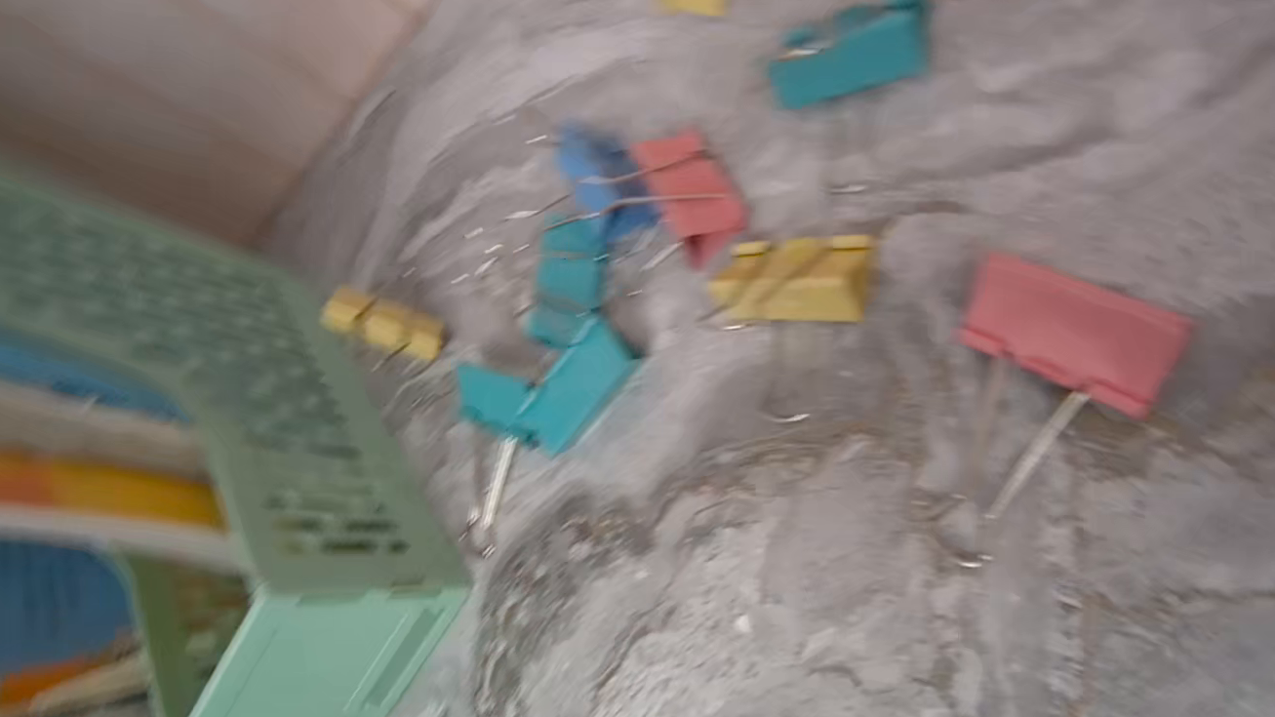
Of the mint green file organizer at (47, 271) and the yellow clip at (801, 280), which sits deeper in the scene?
The mint green file organizer sits farther back.
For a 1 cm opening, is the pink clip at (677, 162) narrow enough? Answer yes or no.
no
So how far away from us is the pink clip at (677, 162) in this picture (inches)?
Its depth is about 10 in.
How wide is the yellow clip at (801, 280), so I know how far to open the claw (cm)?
About 3 cm across.
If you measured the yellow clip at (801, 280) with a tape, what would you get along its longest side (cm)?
It measures roughly 6 cm.
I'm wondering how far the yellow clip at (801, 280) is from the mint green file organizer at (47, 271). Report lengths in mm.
Just about 313 mm.
